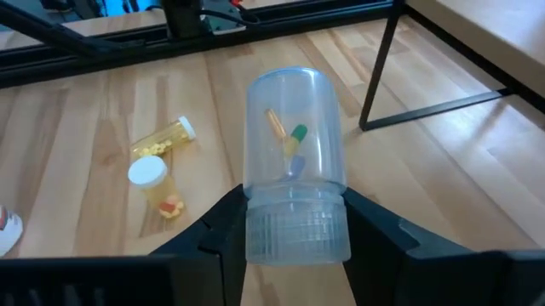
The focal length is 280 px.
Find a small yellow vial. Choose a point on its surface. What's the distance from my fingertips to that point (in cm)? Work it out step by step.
Where the fingertips would meet: pixel (298, 196), depth ≈ 10.9 cm
Small yellow vial: pixel (148, 175), depth ≈ 20.2 cm
Forward = object depth − fingertip depth = 20.2 − 10.9 = 9.3 cm
Right of the fingertips ≈ -10.1 cm
Down from the fingertips ≈ 0.1 cm
Total distance = √(forward² + right² + down²) = √(9.3² + (-10.1)² + 0.1²) = 13.7 cm
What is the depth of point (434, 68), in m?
0.369
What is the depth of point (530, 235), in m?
0.217
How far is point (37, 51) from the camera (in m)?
0.415
